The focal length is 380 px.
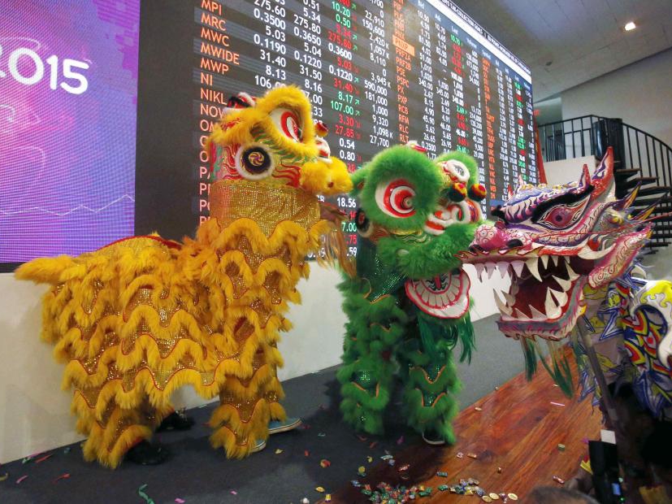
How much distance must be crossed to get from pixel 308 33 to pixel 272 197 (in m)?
1.77

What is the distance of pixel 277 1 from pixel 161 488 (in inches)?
104

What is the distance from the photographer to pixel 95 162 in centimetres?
170

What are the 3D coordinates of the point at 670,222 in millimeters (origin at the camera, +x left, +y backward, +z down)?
(-5184, -5701, -459)

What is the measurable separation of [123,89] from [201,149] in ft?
1.39

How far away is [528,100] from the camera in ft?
17.3

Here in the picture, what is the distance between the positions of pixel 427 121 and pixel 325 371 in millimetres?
2435

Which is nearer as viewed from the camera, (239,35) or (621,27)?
(239,35)

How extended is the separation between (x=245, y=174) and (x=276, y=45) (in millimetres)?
1445

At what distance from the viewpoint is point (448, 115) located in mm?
3780

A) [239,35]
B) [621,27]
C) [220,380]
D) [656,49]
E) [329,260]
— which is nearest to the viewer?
[220,380]

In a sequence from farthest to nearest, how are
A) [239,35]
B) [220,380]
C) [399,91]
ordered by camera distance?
[399,91] → [239,35] → [220,380]

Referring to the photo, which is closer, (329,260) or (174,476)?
(174,476)

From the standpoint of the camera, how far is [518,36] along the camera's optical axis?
16.5 feet

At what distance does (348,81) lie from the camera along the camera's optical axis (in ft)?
9.05

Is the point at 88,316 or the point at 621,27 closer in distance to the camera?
the point at 88,316

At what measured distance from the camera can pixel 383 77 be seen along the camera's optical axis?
10.1 feet

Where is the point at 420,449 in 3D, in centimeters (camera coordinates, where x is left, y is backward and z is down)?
(-32, -140, 74)

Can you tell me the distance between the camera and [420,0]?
3.59 m

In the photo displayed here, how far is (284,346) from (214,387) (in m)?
1.08

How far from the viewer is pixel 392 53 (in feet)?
10.5

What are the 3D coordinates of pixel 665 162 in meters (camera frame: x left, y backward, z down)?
(-5.24, -5.87, -1.43)

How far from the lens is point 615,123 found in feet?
18.5
